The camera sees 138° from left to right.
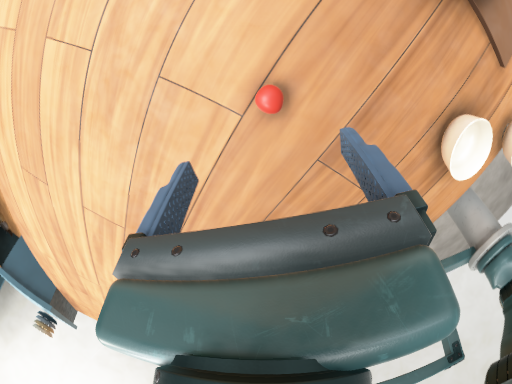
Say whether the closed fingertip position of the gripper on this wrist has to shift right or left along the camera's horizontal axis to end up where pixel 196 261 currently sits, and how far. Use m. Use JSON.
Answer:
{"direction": "left", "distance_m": 0.024}

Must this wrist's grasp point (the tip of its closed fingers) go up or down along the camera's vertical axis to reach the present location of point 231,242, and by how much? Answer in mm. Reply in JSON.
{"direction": "down", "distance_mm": 42}

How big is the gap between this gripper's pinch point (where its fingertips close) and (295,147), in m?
0.165

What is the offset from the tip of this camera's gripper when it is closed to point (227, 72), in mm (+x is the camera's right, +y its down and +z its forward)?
(-42, -124, 86)

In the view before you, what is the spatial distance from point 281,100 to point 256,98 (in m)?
0.030

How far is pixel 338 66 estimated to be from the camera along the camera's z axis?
224 mm

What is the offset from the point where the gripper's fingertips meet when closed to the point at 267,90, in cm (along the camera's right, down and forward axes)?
(0.7, -9.1, 7.7)

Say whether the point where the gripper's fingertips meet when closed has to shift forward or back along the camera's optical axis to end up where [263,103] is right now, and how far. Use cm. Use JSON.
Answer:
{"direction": "forward", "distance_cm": 8.0}

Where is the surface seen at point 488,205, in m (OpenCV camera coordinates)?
(2.719, 0.158, 1.398)

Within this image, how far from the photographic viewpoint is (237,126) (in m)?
0.284

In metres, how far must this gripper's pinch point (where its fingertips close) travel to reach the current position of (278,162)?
0.173

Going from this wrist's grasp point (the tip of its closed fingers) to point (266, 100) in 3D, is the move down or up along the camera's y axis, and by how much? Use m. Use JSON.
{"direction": "up", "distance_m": 0.078}

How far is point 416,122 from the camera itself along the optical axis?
10.17 inches

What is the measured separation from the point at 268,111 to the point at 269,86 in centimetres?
3.1

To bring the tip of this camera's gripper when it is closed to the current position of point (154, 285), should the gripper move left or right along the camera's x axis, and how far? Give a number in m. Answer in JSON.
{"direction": "left", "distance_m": 0.038}

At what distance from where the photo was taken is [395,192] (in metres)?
0.077

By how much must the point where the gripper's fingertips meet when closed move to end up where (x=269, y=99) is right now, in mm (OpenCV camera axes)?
(10, -80, 77)

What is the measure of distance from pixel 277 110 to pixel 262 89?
0.102 ft

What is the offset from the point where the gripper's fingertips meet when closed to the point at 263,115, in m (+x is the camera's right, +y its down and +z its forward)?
(0.004, -0.077, 0.123)

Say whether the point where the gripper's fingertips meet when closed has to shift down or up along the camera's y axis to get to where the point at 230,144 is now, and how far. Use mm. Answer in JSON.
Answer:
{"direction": "up", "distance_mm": 43}
